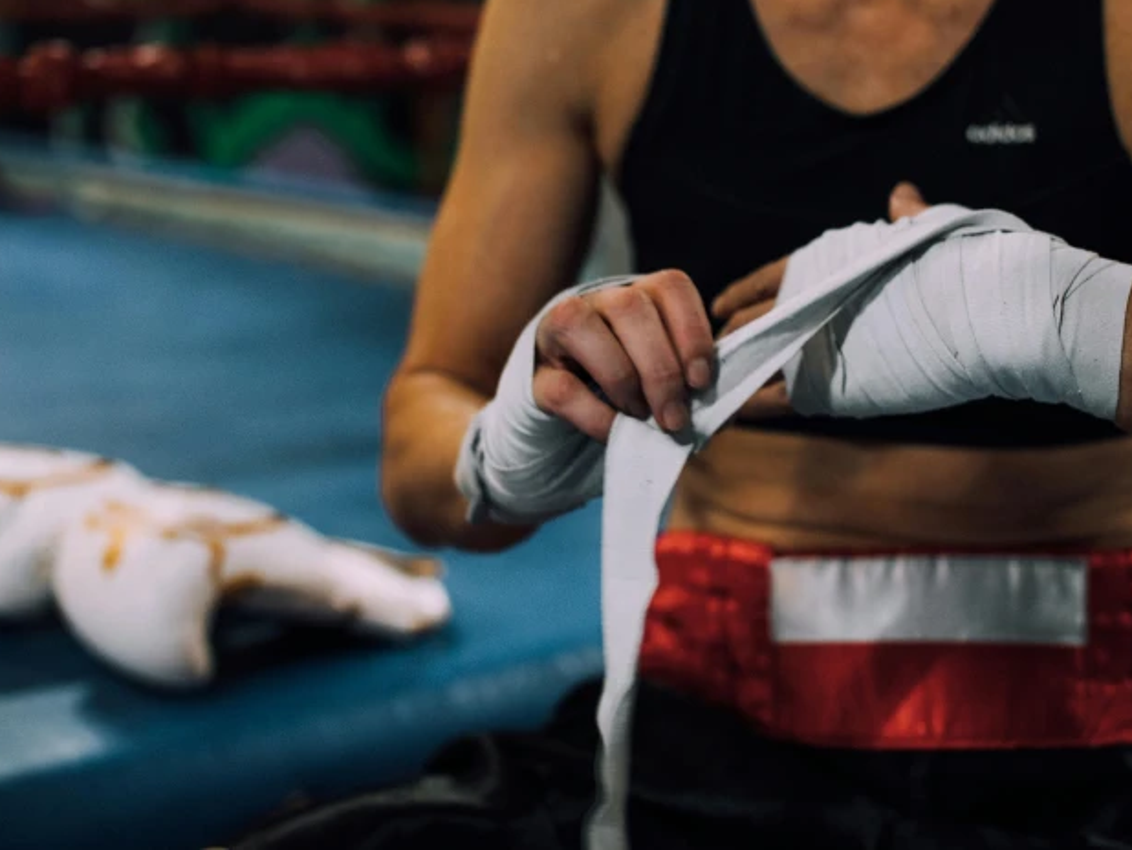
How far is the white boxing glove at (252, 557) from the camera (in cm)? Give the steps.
Edge pixels: (60, 536), (447, 621)
True size ≈ 28.8 cm
Apparent size = √((447 - 60)² + (621 - 536)²) = 396 px
Focal length ≈ 1510 px
Depth = focal length · true size / apparent size = 1510 · 28.8 / 396 = 109.8 cm
